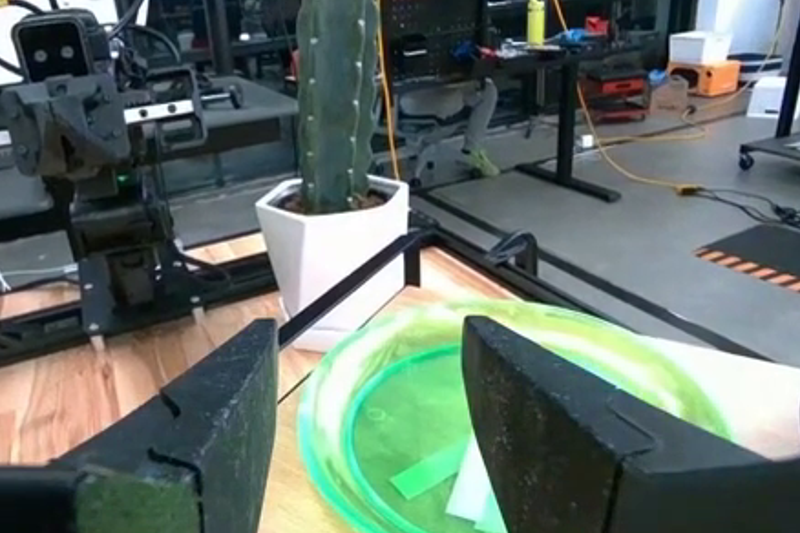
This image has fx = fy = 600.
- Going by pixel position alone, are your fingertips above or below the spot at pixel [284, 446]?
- In the image, the fingertips are above the spot at pixel [284, 446].
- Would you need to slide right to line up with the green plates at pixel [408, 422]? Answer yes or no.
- yes
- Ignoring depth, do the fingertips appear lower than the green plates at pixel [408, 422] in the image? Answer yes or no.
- No.
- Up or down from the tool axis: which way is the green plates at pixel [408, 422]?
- Move down.
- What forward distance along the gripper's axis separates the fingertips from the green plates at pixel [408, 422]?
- About 4.3 in along the axis.
